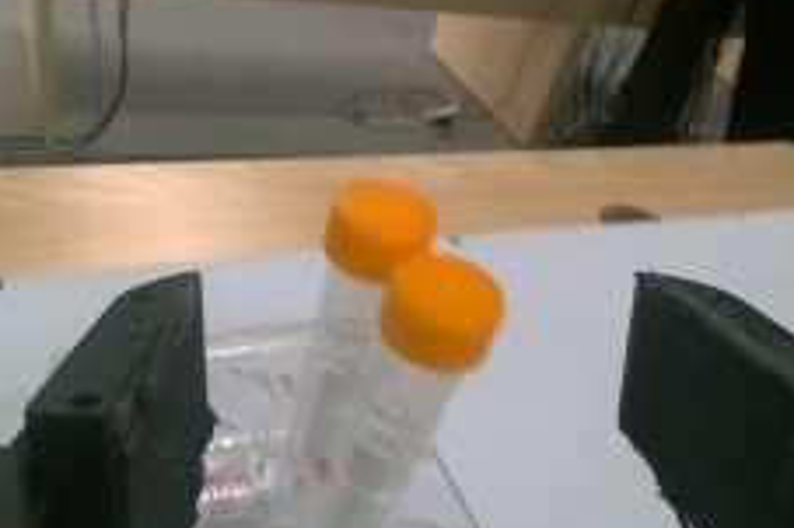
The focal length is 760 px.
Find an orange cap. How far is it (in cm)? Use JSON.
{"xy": [445, 298], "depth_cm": 12.9}
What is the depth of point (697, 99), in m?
1.439
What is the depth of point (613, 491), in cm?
26.7
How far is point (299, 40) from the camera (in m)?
2.119
